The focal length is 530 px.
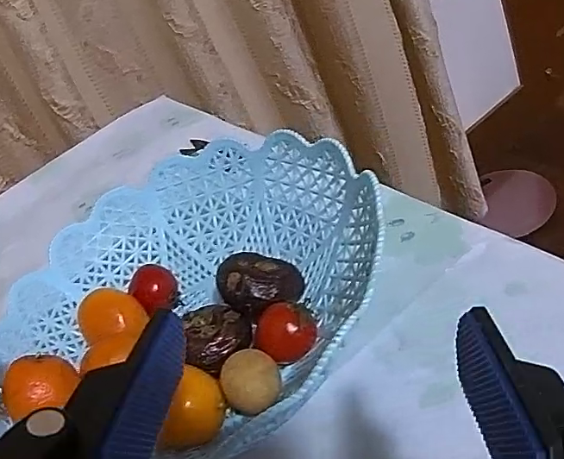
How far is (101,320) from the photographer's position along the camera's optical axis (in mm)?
265

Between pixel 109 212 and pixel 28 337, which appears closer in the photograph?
pixel 28 337

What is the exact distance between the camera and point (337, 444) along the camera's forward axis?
0.197 meters

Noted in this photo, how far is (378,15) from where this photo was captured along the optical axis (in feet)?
2.982

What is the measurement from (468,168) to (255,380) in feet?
3.443

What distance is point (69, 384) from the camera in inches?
8.41

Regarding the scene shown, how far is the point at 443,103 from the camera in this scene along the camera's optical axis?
1043mm

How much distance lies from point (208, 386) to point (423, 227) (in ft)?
0.452

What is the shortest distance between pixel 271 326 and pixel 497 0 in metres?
1.387

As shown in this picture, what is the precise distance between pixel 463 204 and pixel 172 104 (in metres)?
0.813

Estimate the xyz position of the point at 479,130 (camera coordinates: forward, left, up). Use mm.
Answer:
(1407, -555, 274)

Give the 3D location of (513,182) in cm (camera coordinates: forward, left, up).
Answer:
(137.6, -64.3, 12.4)

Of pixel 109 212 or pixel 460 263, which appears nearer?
pixel 460 263

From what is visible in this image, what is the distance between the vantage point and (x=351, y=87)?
0.965 m

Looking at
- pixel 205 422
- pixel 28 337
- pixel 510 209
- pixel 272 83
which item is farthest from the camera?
pixel 510 209

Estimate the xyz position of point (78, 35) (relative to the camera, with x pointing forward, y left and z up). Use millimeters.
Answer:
(786, 339, 310)

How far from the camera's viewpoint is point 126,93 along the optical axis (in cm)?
86.5

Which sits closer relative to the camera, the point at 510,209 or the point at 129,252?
the point at 129,252

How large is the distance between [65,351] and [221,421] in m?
0.118

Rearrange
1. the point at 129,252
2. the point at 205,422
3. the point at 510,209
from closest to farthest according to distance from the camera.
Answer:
the point at 205,422
the point at 129,252
the point at 510,209

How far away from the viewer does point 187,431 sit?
204 mm

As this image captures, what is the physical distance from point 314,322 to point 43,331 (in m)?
0.159

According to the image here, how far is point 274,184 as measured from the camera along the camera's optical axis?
0.974 feet
